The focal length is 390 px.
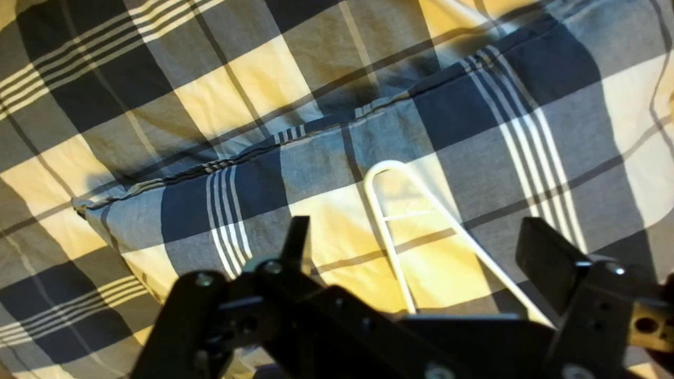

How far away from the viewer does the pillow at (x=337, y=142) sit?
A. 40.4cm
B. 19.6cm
A
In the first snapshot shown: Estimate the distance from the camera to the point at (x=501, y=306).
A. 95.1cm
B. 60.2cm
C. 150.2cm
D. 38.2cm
D
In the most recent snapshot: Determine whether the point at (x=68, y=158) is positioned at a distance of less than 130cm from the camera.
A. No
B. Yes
B
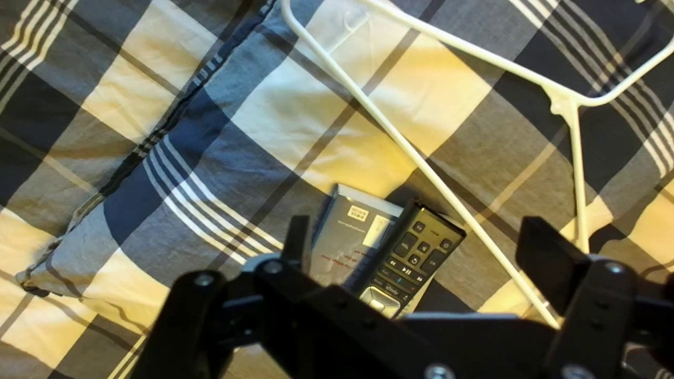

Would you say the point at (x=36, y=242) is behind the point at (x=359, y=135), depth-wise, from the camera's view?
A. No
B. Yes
B
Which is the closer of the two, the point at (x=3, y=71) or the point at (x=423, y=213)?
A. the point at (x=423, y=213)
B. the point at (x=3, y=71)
A
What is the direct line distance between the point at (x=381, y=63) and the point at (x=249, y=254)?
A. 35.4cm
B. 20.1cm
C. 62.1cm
B
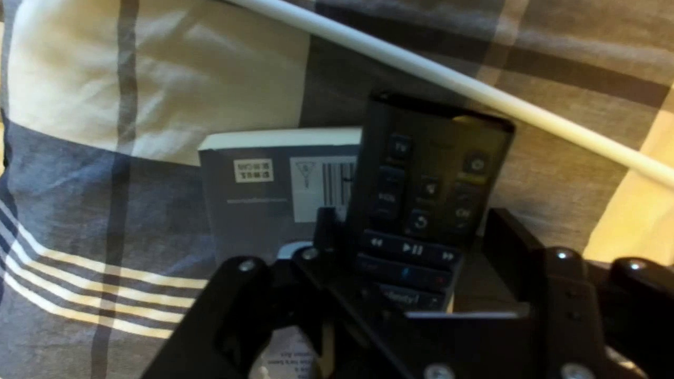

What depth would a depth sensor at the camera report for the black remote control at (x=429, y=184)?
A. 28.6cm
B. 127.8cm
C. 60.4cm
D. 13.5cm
D
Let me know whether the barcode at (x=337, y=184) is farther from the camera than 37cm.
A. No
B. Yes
A
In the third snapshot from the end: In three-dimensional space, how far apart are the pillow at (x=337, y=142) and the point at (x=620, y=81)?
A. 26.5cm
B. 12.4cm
A
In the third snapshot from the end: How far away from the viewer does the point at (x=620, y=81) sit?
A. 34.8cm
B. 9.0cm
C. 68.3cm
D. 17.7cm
A
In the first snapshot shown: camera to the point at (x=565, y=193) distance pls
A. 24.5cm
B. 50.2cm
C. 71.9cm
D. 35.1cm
D
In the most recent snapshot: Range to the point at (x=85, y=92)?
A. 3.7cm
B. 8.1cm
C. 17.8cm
C
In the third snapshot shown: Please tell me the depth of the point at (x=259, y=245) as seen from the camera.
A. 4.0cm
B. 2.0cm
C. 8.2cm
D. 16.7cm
D
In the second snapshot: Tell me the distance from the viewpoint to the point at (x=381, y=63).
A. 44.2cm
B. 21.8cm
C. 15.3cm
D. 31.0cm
D
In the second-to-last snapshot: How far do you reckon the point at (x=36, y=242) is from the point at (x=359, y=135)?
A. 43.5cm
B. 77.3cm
A
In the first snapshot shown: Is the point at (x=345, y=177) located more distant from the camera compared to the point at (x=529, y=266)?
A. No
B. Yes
B
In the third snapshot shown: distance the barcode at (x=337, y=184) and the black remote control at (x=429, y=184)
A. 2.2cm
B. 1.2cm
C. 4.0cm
C
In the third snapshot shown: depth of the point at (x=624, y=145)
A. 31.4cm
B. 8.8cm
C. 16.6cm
C
